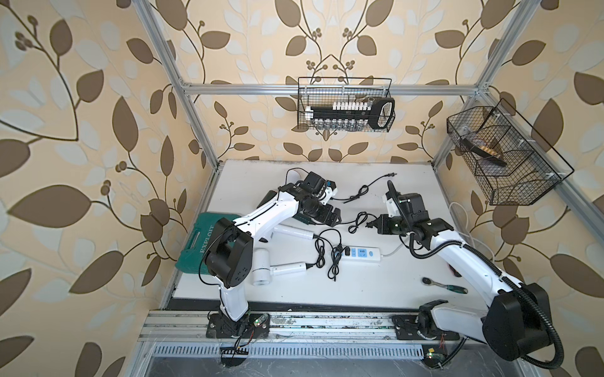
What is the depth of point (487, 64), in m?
0.860
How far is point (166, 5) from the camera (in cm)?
75.1
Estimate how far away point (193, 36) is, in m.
0.814
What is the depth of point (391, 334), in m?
0.742
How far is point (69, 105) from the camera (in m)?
0.531
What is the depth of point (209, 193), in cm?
115.0
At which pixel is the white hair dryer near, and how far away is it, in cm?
(262, 271), 82.2 cm
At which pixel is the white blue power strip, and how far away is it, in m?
(363, 254), 0.887 m
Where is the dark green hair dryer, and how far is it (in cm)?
(304, 218), 97.8 cm
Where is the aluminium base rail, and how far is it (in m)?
(158, 325), 0.771 m
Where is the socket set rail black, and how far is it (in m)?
(378, 112), 0.851 m
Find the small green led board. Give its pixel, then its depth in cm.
(260, 319), 75.8 cm
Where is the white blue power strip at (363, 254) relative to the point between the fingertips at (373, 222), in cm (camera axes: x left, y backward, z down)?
3.0, -3.2, 12.7
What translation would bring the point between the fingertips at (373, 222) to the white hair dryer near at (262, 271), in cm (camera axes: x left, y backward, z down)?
40.5, 3.4, 17.1
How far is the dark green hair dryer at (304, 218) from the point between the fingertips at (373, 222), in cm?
28.9
